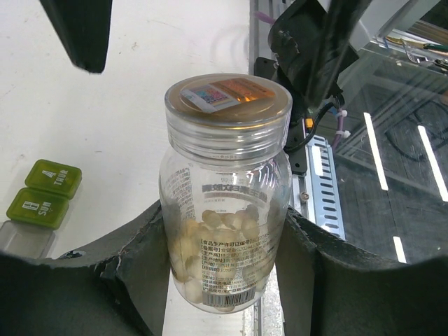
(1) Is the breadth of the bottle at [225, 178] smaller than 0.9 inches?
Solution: no
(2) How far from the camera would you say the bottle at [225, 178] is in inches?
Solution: 3.3 inches
